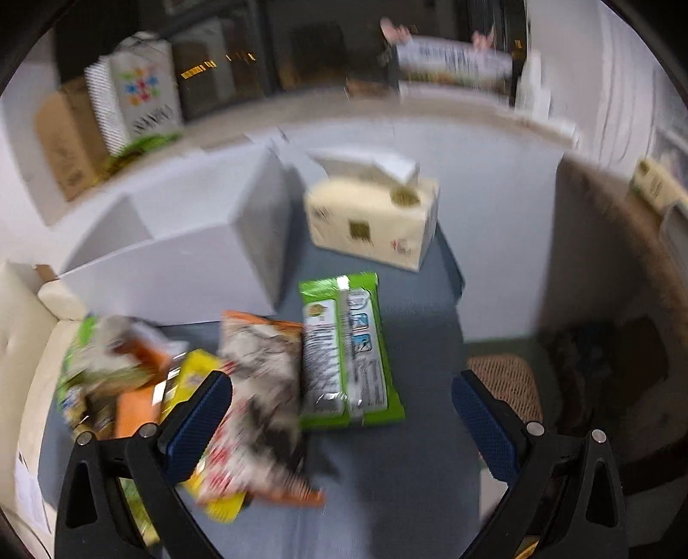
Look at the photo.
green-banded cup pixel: green-banded cup not found
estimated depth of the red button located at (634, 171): red button not visible
further back: the point at (247, 144) or the point at (365, 439): the point at (247, 144)
depth of the point at (136, 360): 6 inches
